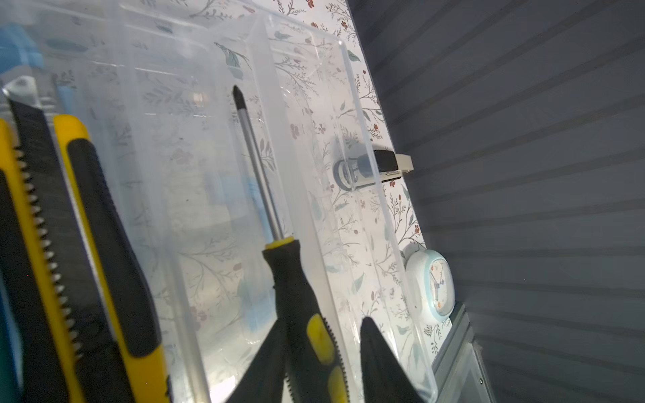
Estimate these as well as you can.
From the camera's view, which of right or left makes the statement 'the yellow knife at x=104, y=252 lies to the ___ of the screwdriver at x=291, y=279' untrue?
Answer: right
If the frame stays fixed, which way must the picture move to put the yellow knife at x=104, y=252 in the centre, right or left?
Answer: right
